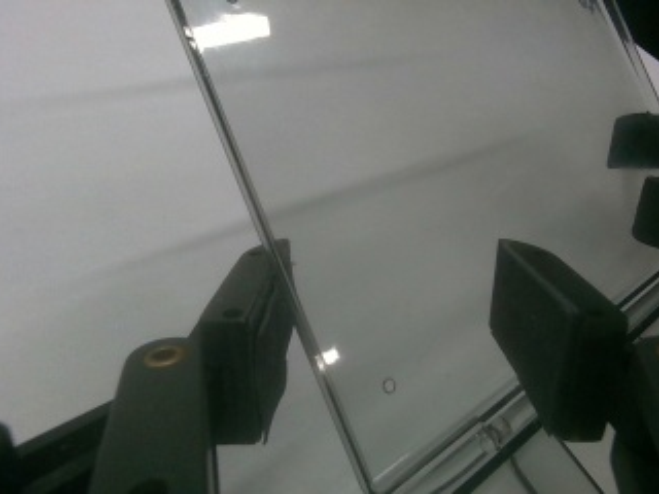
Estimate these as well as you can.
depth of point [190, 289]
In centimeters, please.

Looking through the camera, point [190, 289] is about 14.8 centimeters away.

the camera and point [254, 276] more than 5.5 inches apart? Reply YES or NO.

NO

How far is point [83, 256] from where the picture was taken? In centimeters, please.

Point [83, 256] sits 14.5 centimeters from the camera.

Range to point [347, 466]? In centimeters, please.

Point [347, 466] appears at a camera distance of 12.7 centimeters.

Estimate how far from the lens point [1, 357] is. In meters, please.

From the viewpoint of this photo, point [1, 357] is 0.122 meters away.

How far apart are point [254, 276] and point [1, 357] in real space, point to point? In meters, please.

Point [1, 357] lies at a distance from point [254, 276] of about 0.084 meters.

